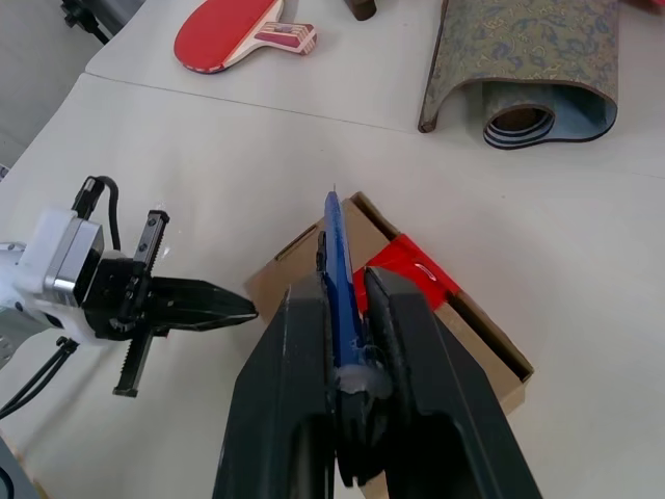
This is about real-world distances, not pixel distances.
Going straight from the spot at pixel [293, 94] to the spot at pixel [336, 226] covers 13.5 inches.
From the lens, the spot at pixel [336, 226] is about 4.4 inches away.
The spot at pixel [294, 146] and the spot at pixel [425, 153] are 4.9 inches apart.
